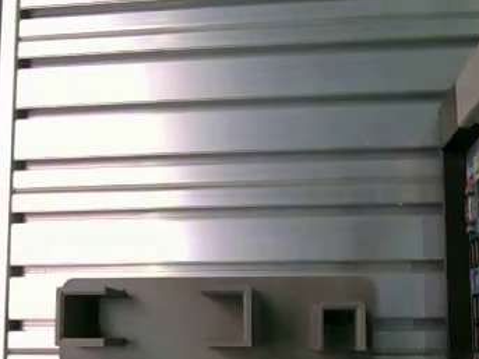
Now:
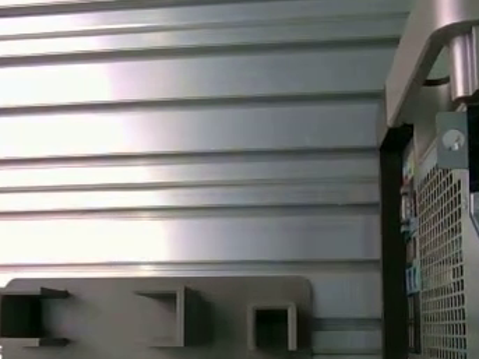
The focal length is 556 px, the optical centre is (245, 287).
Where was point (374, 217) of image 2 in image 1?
[436, 217]
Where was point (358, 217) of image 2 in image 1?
[417, 217]
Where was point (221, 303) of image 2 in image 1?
[281, 304]
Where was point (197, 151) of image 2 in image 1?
[252, 151]
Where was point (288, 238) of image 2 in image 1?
[348, 237]
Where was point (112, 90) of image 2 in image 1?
[167, 89]
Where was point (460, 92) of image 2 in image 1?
out of view
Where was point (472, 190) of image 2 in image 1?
out of view
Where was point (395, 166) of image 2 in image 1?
[459, 167]
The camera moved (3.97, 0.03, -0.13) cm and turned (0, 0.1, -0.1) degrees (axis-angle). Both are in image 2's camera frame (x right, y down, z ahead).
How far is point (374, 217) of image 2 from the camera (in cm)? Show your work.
In image 1: (436, 217)
Lens distortion: small
With the camera's turn undone = (436, 217) rotated by (0, -0.1, 0.1) degrees = (435, 217)
Parallax in x = 435 − 374 = 61 px
Pixels from centre = 435 − 245 = 190 px
Depth = (focal length × move right − pixels from centre × move ahead) ÷ parallax = (556 × 3.97 − 190 × (-0.13)) ÷ 61 = (2207.32 − (-24.7)) ÷ 61 = 2232.02 ÷ 61 = 36.6 cm
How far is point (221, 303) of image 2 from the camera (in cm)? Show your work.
In image 1: (281, 304)
Lens distortion: small
With the camera's turn undone = (281, 304) rotated by (0, -0.1, 0.1) degrees = (280, 304)
Parallax in x = 280 − 221 = 59 px
Pixels from centre = 280 − 245 = 35 px
Depth = (focal length × move right − pixels from centre × move ahead) ÷ parallax = (556 × 3.97 − 35 × (-0.13)) ÷ 59 = (2207.32 − (-4.55)) ÷ 59 = 2211.87 ÷ 59 = 37.5 cm
